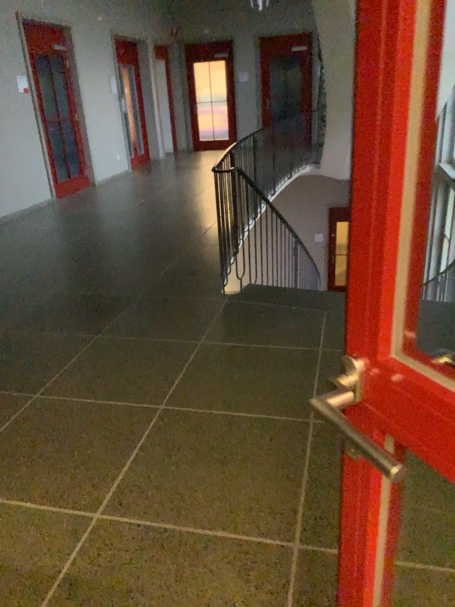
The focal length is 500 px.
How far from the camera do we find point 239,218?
142 inches

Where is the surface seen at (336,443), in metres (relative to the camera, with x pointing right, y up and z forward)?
(0.45, -0.60, 2.04)

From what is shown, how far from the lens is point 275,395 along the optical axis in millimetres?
2457

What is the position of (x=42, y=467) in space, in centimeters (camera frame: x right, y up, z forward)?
(-76, -71, 208)

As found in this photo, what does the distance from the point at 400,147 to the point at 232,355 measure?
95.4 inches

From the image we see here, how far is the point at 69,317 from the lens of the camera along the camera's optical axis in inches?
137

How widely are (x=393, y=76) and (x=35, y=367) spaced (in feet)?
9.03

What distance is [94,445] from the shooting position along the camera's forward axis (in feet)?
7.15

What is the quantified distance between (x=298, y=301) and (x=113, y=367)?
139cm

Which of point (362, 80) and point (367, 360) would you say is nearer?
point (362, 80)

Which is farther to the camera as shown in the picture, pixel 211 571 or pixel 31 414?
pixel 31 414

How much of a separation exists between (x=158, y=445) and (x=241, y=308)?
1480mm

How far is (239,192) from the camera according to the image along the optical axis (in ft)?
12.1

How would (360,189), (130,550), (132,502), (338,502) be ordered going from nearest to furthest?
(360,189)
(338,502)
(130,550)
(132,502)

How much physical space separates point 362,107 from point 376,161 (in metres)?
0.06

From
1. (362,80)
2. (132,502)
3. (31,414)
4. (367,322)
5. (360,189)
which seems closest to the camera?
(362,80)

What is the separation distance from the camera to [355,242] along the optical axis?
59cm

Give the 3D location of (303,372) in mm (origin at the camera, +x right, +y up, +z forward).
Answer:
(408, -400, 2656)

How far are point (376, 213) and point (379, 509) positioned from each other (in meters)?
0.42

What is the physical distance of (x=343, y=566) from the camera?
792mm

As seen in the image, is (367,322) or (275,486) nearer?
(367,322)

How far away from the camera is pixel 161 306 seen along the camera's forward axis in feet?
11.8

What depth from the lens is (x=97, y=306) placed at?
3654 millimetres
